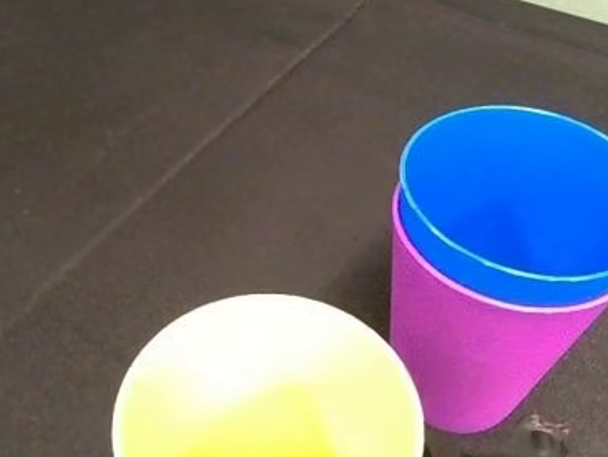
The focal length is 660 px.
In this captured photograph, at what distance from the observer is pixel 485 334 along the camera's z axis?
0.169 meters

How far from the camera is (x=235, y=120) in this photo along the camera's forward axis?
0.338m

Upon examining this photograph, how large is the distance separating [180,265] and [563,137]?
0.153 meters

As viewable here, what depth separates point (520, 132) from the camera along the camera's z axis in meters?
0.195

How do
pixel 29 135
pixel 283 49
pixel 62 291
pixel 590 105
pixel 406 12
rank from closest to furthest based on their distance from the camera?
1. pixel 62 291
2. pixel 29 135
3. pixel 590 105
4. pixel 283 49
5. pixel 406 12

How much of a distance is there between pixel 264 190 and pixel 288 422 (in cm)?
14.8

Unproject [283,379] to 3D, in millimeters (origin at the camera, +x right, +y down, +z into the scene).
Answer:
(-6, 39, 167)

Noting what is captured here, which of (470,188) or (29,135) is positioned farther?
(29,135)

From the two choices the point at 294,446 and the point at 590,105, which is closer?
the point at 294,446

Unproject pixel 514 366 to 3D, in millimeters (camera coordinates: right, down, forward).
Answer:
(57, 38, 183)

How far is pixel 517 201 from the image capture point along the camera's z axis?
0.209m

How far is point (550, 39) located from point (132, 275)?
11.11 inches

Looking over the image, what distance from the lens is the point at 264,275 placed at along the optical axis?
26.8cm

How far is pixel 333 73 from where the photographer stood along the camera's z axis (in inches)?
14.50

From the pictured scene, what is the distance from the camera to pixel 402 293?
0.188 metres

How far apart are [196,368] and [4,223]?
0.550 feet

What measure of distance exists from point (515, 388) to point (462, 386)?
16mm

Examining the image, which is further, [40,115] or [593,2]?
[593,2]

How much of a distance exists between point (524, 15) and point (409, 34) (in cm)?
7.4

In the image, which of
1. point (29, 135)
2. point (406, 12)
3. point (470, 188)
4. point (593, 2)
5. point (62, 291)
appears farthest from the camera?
point (593, 2)

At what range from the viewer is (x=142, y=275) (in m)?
0.265

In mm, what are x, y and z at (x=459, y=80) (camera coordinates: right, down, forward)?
(84, -80, 366)

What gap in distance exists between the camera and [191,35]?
0.394 metres
